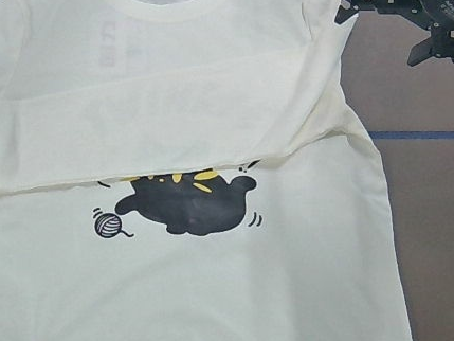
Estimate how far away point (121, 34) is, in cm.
94.4
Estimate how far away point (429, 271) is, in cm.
84.5
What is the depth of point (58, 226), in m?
0.856
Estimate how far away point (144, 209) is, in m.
0.861
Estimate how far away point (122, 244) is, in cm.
84.9
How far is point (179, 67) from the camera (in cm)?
93.2
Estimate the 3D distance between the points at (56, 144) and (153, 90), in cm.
13.8
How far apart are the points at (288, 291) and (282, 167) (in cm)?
15.3
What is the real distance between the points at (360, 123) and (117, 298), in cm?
35.6
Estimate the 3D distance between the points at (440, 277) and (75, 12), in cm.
55.9
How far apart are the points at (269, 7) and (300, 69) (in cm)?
10.4
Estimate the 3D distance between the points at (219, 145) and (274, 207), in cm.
10.1
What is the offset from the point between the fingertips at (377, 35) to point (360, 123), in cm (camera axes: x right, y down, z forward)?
1.1, 7.4, 12.3
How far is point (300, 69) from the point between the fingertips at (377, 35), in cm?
16.8
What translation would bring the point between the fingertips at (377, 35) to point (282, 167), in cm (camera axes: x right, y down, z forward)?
-8.3, 12.8, 11.8
